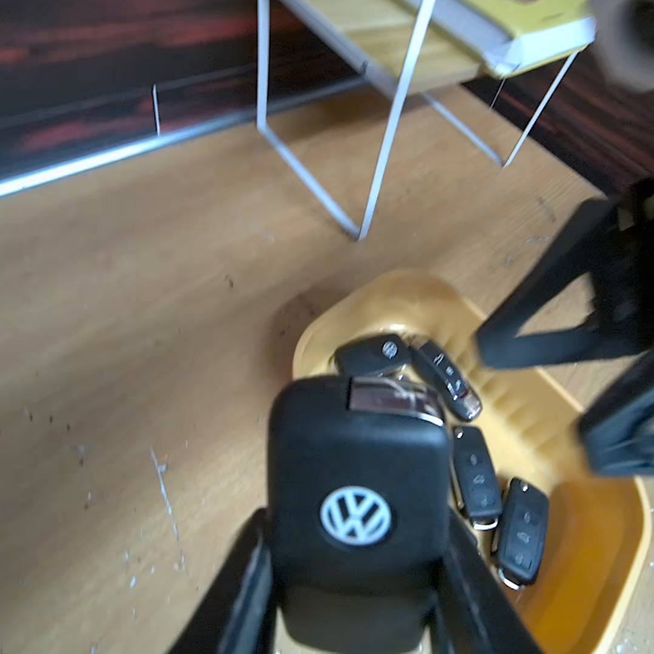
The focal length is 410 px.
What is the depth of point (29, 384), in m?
0.294
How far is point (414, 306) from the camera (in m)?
0.347
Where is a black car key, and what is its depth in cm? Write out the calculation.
Location: (519, 546)
Endpoints: (497, 529), (544, 540)
Span in pixels = sqrt((544 - 497)**2 + (540 - 529)**2) = 48 px
True span ~ 3.5 cm
Distance from the camera = focal length * true span / span in pixels = 410 * 3.5 / 48 = 29.9 cm
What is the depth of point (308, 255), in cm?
41.8
